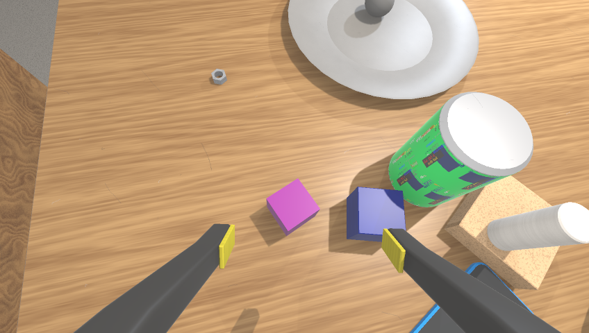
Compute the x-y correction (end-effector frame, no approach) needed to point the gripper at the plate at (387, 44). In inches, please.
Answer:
4.9 inches to the right, 6.0 inches up.
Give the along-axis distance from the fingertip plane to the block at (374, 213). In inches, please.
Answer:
About 4.4 inches.
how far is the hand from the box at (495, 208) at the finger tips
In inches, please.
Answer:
About 9.6 inches.
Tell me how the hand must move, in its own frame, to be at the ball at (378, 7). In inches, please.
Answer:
4.3 inches to the right, 7.9 inches up, 10.9 inches forward.
